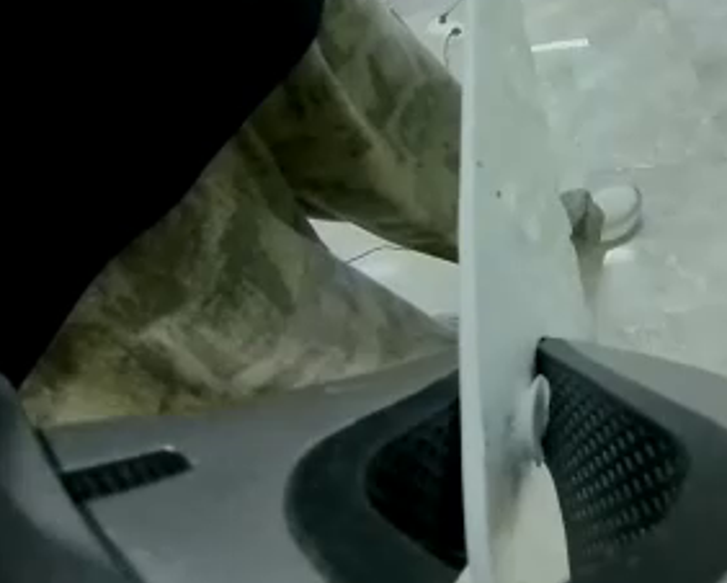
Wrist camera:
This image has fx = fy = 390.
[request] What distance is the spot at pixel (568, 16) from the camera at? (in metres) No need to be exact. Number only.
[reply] 1.03
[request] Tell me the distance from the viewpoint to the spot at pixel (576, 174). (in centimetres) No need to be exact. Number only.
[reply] 90
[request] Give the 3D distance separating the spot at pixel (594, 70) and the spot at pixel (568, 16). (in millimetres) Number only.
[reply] 319
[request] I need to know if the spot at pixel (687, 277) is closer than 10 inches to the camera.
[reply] no
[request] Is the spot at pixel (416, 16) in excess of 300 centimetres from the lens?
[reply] no
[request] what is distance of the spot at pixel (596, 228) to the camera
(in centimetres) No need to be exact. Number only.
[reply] 80
